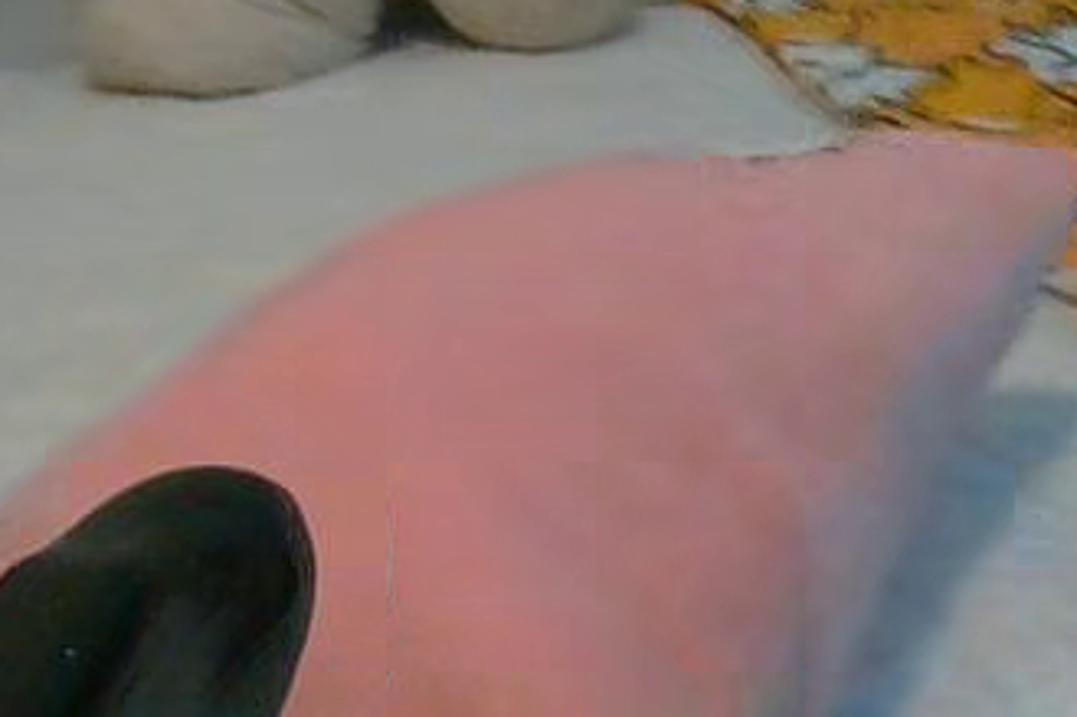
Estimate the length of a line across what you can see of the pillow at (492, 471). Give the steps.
True size: about 17.9 cm
Opposite edges: (243, 316), (838, 686)
Size in pixels = sqrt((838 - 243)^2 + (686 - 316)^2) = 701 px
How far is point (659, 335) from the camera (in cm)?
33.3
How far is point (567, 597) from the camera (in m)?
0.258
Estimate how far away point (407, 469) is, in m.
0.282
